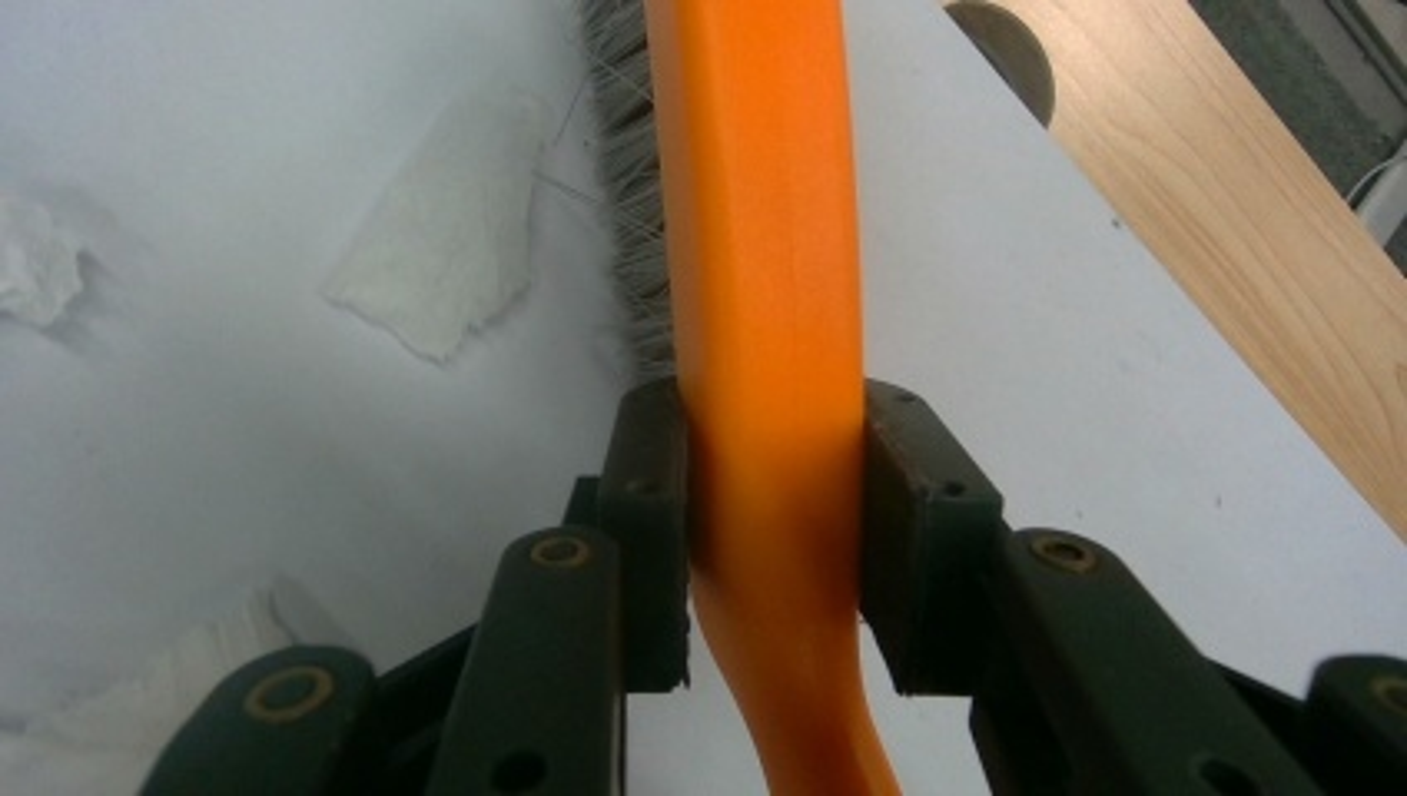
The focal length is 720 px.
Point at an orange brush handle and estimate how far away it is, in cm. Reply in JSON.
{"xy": [744, 54], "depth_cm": 8.1}
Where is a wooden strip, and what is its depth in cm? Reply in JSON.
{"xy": [1169, 131], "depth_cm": 23.6}
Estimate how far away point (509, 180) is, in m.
0.15
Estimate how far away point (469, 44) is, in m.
0.15
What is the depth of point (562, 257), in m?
0.16
